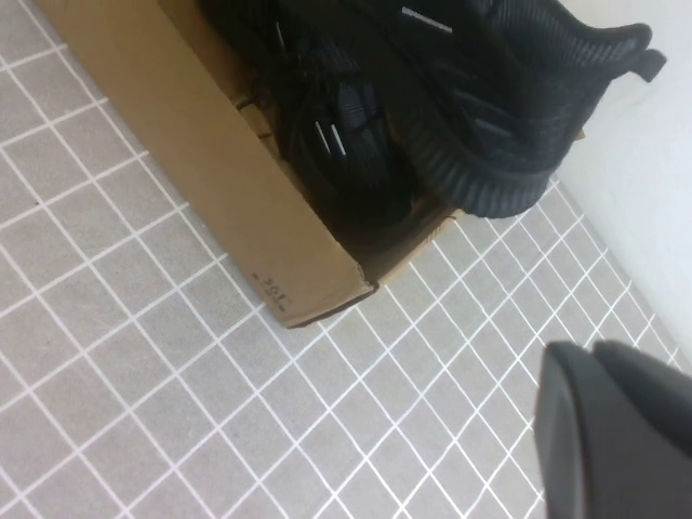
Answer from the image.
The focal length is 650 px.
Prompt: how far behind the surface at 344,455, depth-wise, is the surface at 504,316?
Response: 136 mm farther.

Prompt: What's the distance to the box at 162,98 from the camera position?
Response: Close to 439 mm.

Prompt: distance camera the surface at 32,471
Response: The surface at 32,471 sits about 393 mm away.

